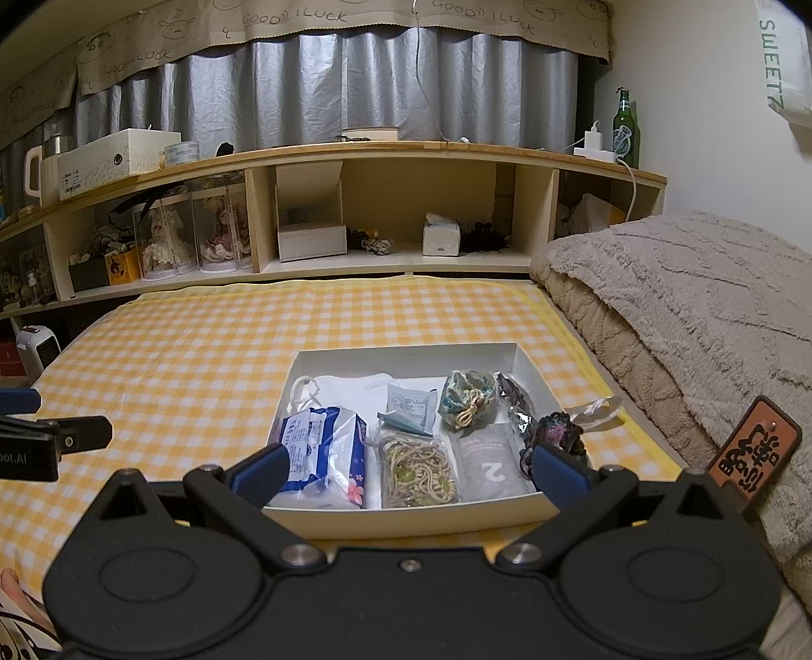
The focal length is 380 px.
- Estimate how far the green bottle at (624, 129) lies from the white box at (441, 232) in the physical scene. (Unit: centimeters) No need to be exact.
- 64 cm
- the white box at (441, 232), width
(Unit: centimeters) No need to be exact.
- 9 cm
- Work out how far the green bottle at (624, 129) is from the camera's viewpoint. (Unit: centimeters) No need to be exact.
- 82 cm
